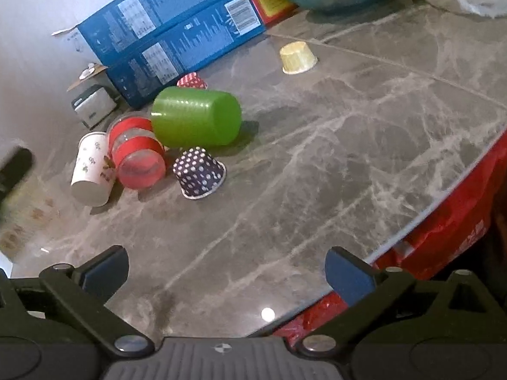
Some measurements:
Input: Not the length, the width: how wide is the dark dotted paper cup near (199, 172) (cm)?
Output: 4.9 cm
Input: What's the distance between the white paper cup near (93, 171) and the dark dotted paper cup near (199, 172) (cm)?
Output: 15.9 cm
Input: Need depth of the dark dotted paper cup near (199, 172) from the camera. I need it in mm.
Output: 298 mm
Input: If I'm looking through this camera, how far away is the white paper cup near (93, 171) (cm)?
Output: 37.6 cm
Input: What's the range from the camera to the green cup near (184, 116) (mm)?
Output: 332 mm
